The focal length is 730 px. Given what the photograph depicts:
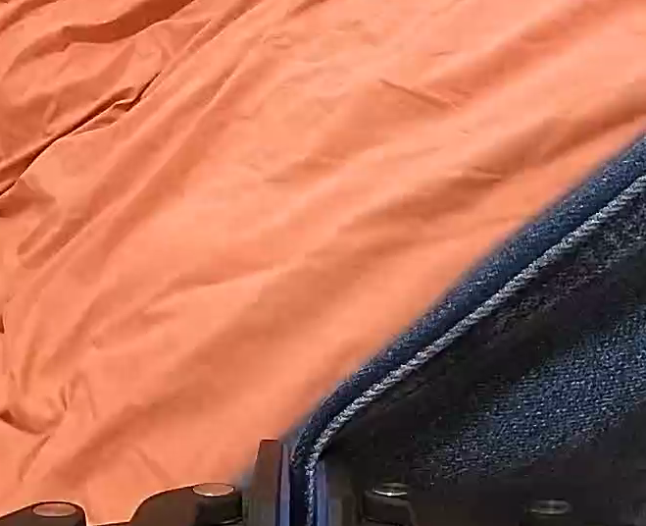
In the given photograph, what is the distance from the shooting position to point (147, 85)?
794 mm

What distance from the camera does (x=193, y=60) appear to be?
2.421 feet

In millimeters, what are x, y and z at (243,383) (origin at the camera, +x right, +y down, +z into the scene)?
(-48, 73, 437)

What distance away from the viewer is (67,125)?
31.39 inches

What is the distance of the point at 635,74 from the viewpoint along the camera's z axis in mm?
413

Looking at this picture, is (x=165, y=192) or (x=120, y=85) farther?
(x=120, y=85)

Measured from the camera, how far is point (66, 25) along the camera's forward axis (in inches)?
32.52

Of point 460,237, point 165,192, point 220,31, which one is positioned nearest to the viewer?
point 460,237

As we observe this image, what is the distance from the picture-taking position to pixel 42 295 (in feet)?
2.09

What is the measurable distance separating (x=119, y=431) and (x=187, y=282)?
12.1 cm

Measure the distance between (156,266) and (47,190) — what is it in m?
0.26

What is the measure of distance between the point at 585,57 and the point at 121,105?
529 mm

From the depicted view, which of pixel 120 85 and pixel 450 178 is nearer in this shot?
pixel 450 178

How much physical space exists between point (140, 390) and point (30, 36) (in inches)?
22.76

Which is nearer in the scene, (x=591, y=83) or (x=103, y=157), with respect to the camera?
(x=591, y=83)

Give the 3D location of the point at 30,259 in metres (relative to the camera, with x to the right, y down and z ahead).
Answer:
(-0.292, -0.005, 0.685)

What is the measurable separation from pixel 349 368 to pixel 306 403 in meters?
0.03

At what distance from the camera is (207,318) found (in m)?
0.48

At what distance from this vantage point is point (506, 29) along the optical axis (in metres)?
0.49

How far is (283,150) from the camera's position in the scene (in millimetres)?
557

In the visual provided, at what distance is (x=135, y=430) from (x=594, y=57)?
0.39 m

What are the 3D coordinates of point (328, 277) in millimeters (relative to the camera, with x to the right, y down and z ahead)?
(4, 9, 450)

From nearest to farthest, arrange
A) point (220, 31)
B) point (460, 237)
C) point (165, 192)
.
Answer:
point (460, 237)
point (165, 192)
point (220, 31)
